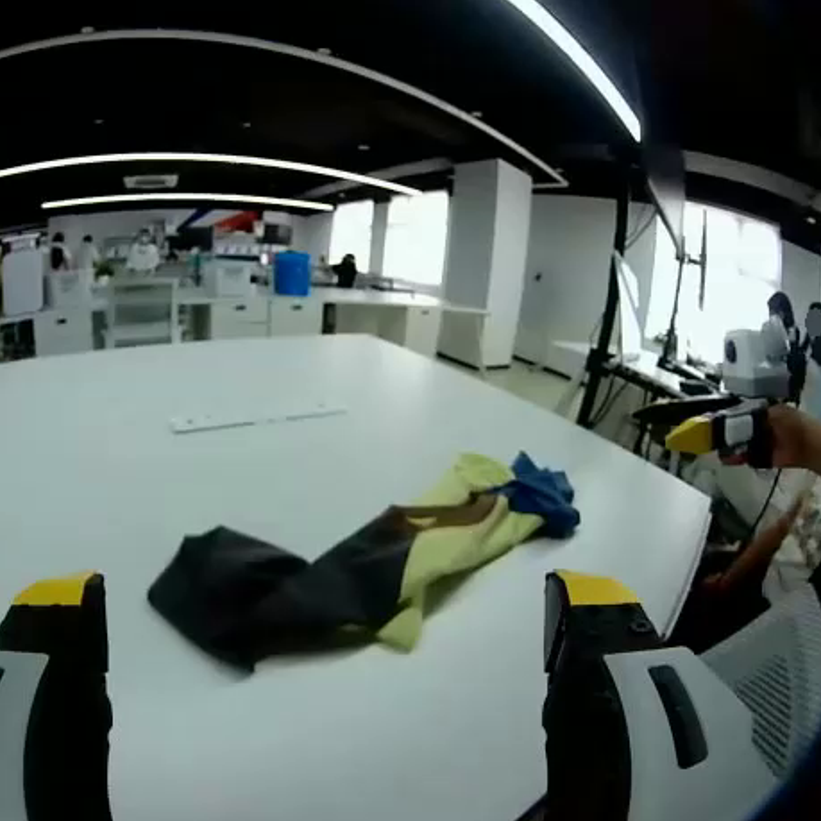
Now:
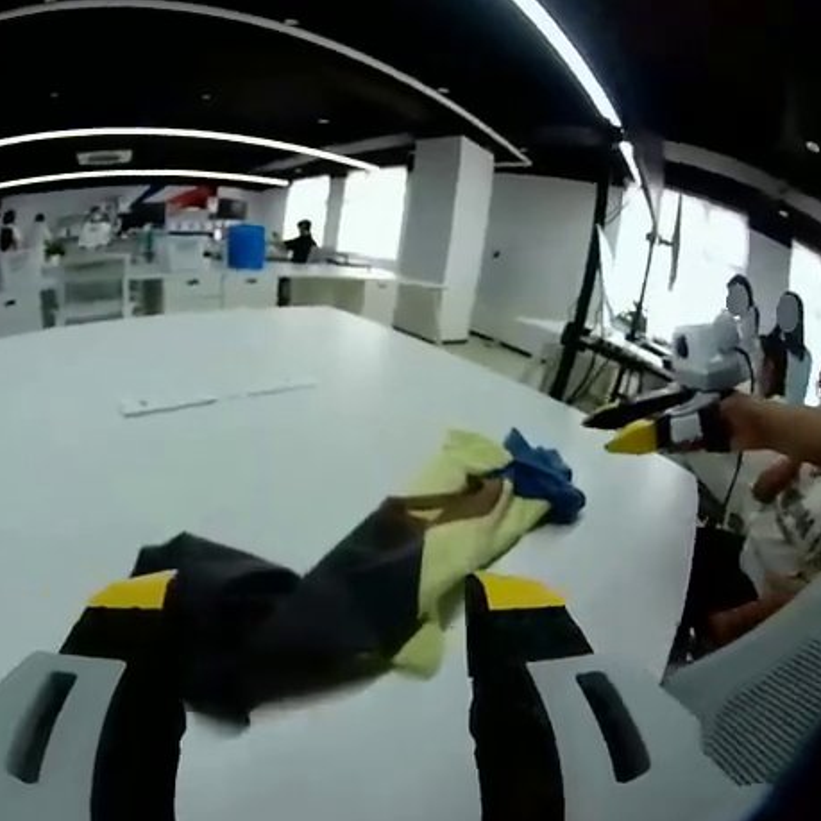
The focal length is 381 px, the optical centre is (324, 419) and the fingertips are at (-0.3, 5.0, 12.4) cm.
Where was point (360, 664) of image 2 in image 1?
[349, 636]
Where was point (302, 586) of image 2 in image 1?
[308, 570]
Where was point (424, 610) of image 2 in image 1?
[406, 597]
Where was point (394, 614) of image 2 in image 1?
[381, 598]
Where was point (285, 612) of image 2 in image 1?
[290, 589]
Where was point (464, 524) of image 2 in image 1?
[453, 531]
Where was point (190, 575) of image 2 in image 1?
[219, 556]
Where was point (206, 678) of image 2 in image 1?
[221, 635]
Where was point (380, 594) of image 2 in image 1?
[372, 582]
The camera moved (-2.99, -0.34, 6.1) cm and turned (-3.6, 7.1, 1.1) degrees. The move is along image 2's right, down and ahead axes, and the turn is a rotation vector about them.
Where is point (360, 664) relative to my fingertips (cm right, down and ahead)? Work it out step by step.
Match in image 1: (349, 636)
Lens distortion: too large to triangulate
Depth ≈ 19.0 cm
Right of the camera ≈ 2.1 cm
Down from the camera ≈ 14.4 cm
From the fingertips = (right, down, depth) - fingertips = (2.1, 14.4, 19.0) - (-0.3, 5.0, 12.4) = (2.4, 9.4, 6.6) cm
Between the fingers? no
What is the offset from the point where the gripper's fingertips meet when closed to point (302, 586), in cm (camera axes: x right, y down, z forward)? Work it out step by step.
Match in image 1: (308, 570)
Lens distortion: small
With the camera's turn undone = (308, 570) rotated by (3.6, -7.1, -1.1) degrees = (264, 545)
Disparity in y = 545 - 586 = -41 px
Pixels from centre = 545 - 419 = 126 px
Depth = (focal length · move down - pixels from centre · move ahead) / disparity = (381 · (-0.34) - 126 · 6.1) / (-41) = (-129.54 - 768.6) / (-41) = -898.14 / (-41) = 21.9 cm
Right of the camera ≈ -1.4 cm
Down from the camera ≈ 10.3 cm
From the fingertips = (right, down, depth) - fingertips = (-1.4, 10.3, 21.9) - (-0.3, 5.0, 12.4) = (-1.1, 5.3, 9.5) cm
Between the fingers? no
